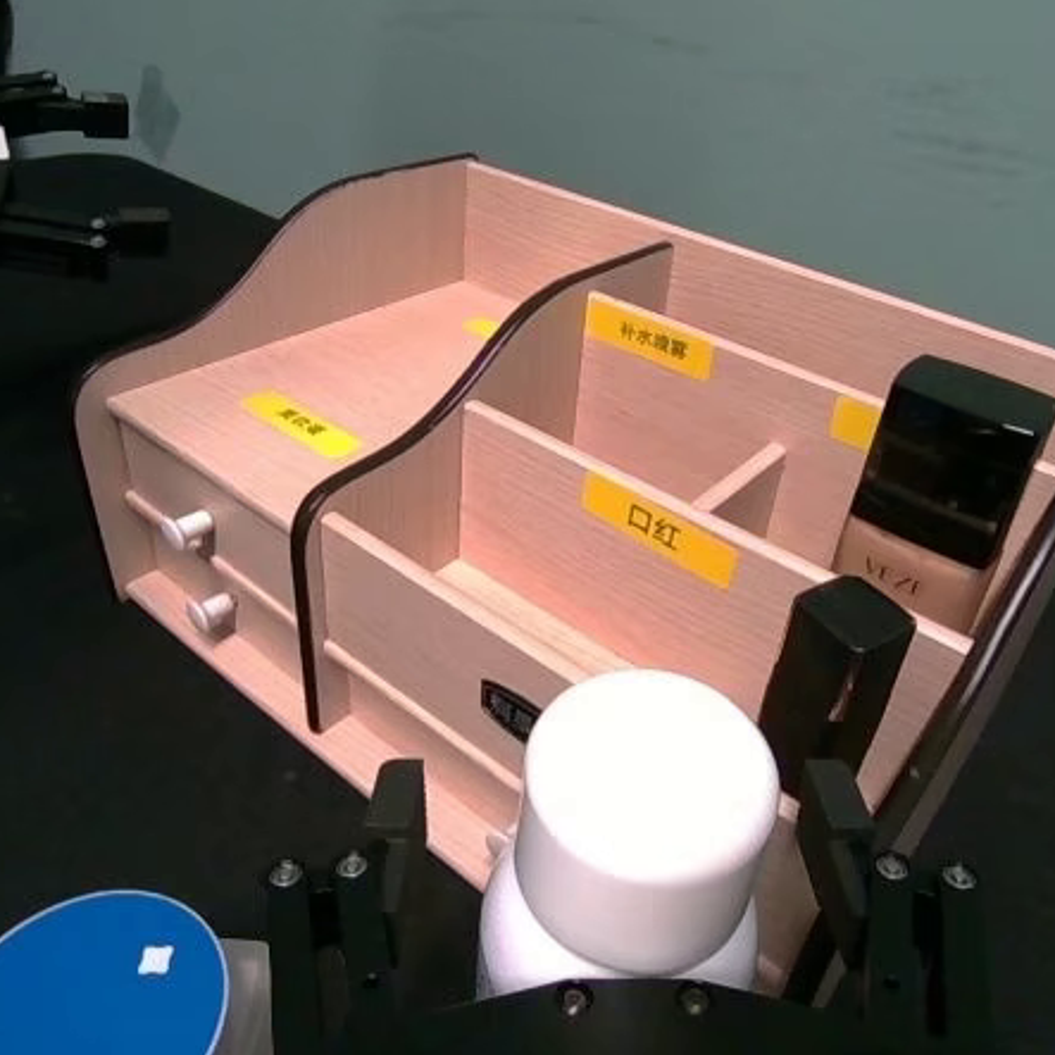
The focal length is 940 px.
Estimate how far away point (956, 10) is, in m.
0.385
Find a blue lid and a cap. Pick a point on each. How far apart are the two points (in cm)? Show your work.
Blue lid: pixel (113, 975), depth ≈ 18.3 cm
Cap: pixel (960, 434), depth ≈ 22.5 cm
Difference in the image plane ≈ 21.4 cm
Depth difference = 22.5 − 18.3 = 4.2 cm
Straight-line distance = √(difference in the image plane² + depth difference²) = √(21.4² + 4.2²) = 21.8 cm
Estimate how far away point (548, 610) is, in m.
0.300
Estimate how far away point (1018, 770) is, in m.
0.322
